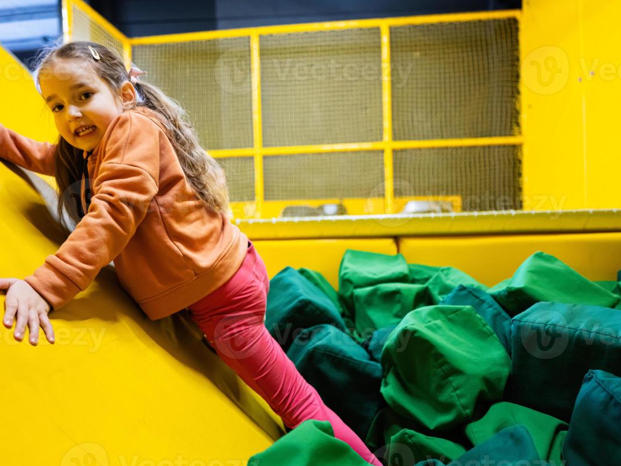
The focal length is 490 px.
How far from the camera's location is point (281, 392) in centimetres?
104

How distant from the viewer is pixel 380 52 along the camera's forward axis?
462 cm

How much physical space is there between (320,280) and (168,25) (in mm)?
4483

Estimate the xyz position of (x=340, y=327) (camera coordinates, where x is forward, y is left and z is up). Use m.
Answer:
(1.44, -0.08, -0.27)

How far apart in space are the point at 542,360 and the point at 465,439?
222mm

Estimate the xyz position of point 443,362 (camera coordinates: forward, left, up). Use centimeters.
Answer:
(105, -28, -27)

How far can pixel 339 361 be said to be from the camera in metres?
1.18

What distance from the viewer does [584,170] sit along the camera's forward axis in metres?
3.56

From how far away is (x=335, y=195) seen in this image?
4.67 meters

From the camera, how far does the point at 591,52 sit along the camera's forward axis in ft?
11.2

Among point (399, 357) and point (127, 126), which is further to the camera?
point (399, 357)

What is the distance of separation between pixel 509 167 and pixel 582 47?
1.29m

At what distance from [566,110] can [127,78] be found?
3583 mm

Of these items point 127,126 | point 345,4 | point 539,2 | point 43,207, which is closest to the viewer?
point 127,126

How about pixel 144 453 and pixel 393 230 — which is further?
pixel 393 230

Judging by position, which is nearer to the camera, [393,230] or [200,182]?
[200,182]

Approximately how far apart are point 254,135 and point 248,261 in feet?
12.1

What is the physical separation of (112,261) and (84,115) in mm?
280

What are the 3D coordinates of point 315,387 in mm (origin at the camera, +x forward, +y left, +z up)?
(1201, -9, -371)

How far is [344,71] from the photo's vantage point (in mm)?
4655

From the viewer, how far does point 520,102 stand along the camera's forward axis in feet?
14.9

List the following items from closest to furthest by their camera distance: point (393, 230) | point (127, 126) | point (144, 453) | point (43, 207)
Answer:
1. point (144, 453)
2. point (127, 126)
3. point (43, 207)
4. point (393, 230)

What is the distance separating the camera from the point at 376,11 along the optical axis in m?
5.10
